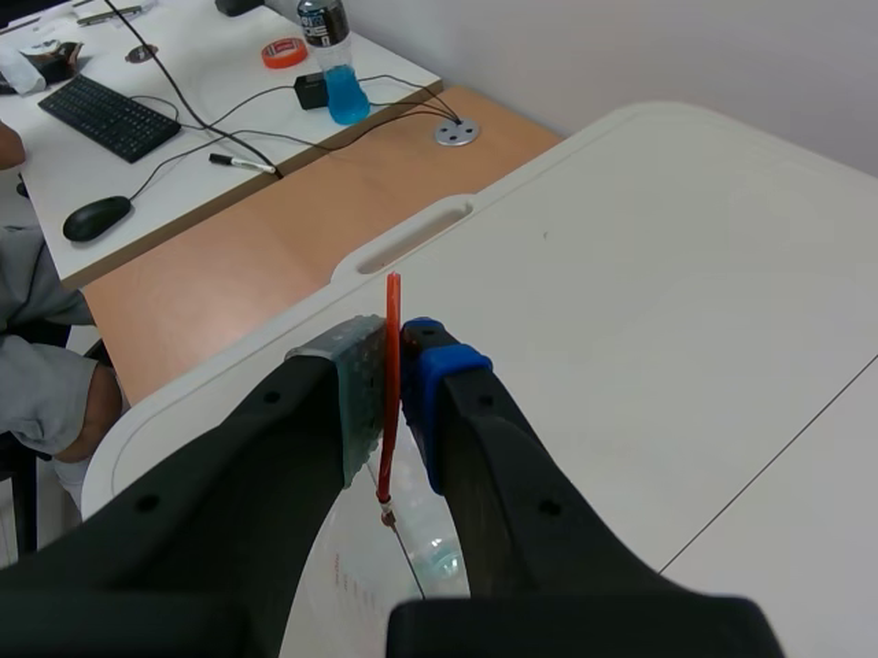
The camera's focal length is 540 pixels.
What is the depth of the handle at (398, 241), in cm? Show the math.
Actual size ≈ 12.8 cm
Opposite edges: (333, 281), (472, 196)
Apparent size = √((472 − 333)² + (281 − 196)²) = 163 px
Distance from the camera = focal length × actual size / apparent size = 540 × 12.8 / 163 = 42.4 cm
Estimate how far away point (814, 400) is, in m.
0.288
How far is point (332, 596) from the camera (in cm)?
26.2
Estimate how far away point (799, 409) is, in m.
0.287
